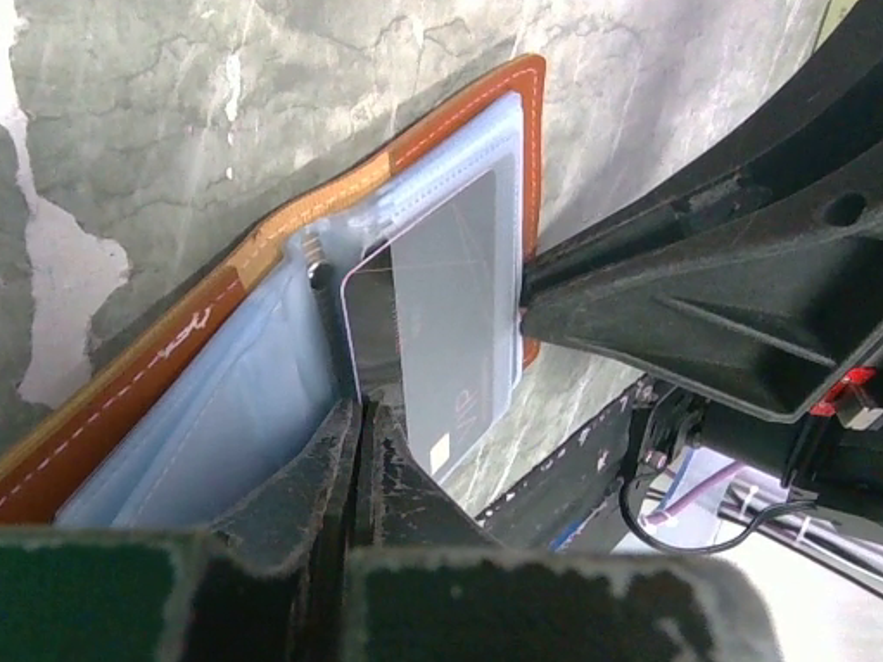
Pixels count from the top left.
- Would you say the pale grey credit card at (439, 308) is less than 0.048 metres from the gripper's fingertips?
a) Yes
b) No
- a)
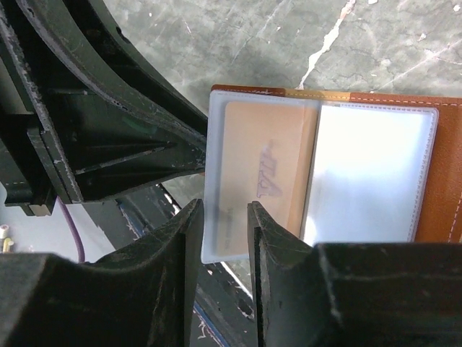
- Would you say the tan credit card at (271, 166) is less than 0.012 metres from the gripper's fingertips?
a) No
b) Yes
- a)
